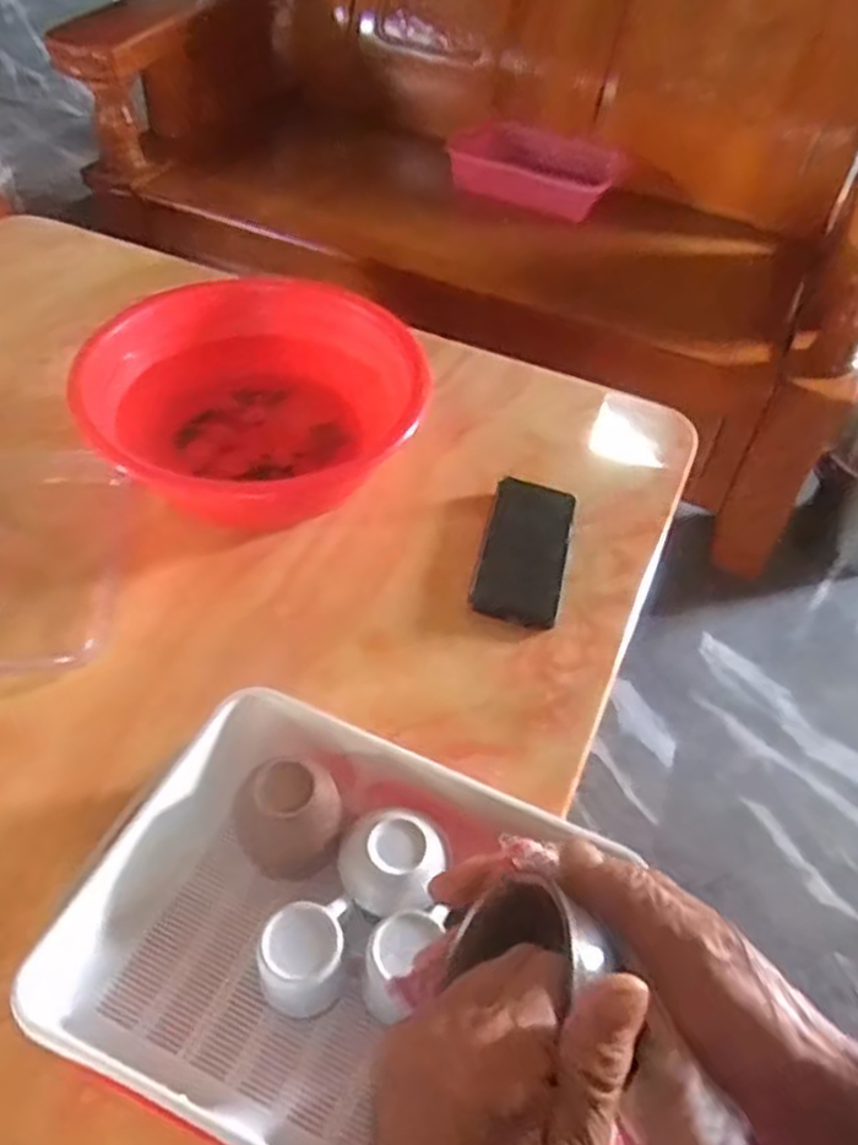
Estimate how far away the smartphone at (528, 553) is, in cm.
78.0
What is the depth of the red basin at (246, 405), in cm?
79.5
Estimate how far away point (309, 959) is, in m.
0.49
